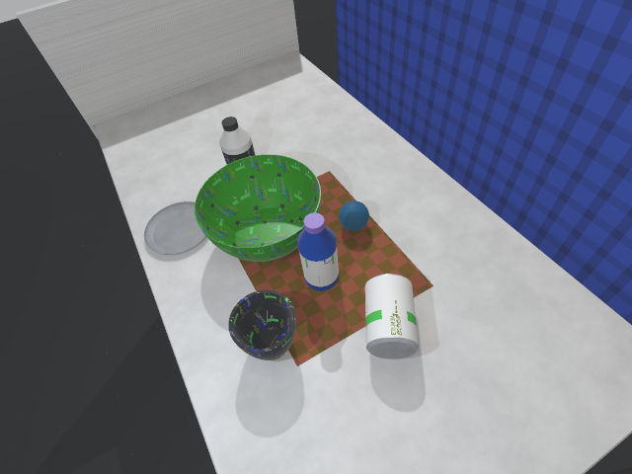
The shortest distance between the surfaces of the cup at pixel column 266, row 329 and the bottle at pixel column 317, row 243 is 6.6cm.
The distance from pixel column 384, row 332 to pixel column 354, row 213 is 24.0cm.
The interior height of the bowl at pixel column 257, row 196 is 10.1cm.
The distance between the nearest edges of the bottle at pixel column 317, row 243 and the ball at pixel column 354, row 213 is 7.0cm.
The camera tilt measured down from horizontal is 52 degrees.
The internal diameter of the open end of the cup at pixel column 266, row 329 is 8.7cm.
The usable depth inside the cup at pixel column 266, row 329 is 8.1cm.
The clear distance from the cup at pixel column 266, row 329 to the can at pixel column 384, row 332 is 10.4cm.
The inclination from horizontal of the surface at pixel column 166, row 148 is 0 degrees.
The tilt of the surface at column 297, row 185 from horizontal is 66 degrees.
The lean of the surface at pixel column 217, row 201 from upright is 22 degrees.
